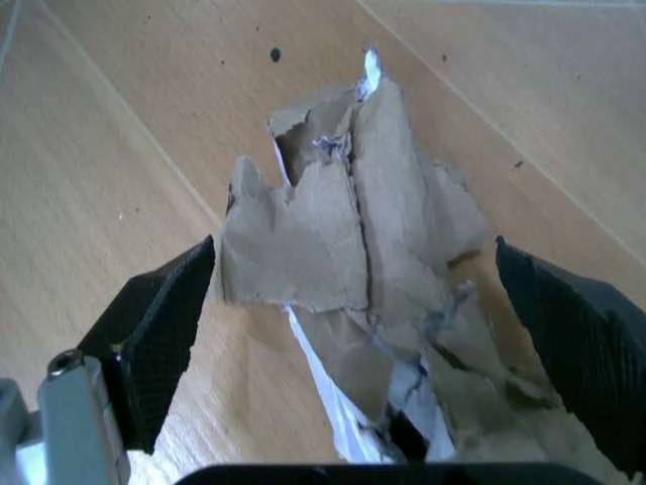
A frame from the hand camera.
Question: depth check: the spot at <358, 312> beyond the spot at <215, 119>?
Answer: No

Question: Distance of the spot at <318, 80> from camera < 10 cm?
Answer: No

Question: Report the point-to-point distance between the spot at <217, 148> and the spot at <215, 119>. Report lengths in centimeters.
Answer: 1.5

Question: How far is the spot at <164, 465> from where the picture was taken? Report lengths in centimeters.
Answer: 14.7

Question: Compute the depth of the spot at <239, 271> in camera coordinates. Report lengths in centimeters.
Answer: 12.5

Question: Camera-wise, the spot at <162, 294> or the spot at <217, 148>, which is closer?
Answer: spot at <162, 294>

